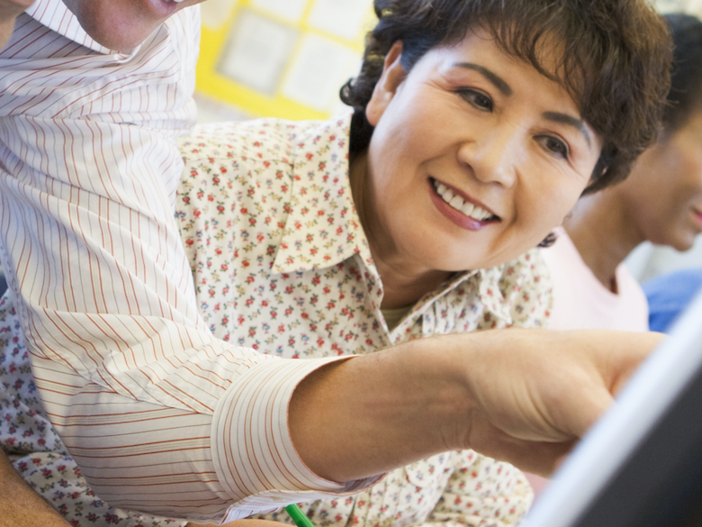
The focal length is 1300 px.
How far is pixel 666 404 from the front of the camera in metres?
0.39

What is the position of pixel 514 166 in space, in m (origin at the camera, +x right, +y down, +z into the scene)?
(0.18, -0.11, 1.45)

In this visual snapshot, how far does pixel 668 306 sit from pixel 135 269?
5.52 feet

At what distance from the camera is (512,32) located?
1.47m

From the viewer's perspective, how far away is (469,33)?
4.92 ft

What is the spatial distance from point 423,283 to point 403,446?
642 millimetres

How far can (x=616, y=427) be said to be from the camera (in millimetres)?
398

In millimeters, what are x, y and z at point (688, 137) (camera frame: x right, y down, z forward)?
(628, -239, 2553)

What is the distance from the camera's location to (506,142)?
146 cm

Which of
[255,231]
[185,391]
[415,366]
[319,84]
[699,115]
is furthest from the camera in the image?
[319,84]

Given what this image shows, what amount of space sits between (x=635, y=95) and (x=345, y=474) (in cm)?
74

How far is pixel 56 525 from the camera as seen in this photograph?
3.07ft

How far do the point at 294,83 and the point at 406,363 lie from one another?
3.47 meters

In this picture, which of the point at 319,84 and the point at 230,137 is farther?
the point at 319,84

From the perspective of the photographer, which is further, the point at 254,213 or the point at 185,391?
the point at 254,213

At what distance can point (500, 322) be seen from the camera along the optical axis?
153 cm

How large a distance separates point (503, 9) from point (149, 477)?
0.70 meters

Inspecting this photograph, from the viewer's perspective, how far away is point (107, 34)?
1134 mm

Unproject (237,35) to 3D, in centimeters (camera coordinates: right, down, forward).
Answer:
(-38, -75, 425)

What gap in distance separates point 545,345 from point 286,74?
11.8ft

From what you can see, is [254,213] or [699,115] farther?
[699,115]

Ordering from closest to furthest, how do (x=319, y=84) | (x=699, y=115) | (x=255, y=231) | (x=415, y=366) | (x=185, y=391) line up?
1. (x=415, y=366)
2. (x=185, y=391)
3. (x=255, y=231)
4. (x=699, y=115)
5. (x=319, y=84)

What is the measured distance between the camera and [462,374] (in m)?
0.82
